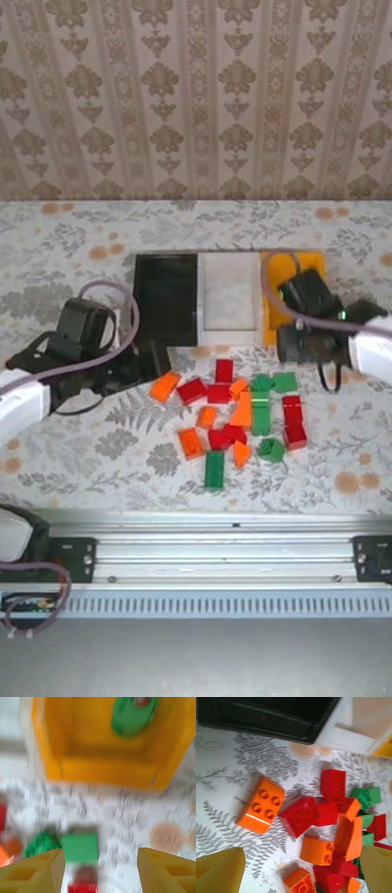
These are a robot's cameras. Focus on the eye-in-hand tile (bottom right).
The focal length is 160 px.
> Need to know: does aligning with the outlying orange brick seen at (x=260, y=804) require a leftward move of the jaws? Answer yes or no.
yes
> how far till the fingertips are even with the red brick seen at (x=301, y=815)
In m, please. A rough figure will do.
Close to 0.10 metres.
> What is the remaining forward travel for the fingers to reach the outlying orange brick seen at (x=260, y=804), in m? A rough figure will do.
Roughly 0.08 metres ahead of the tips.
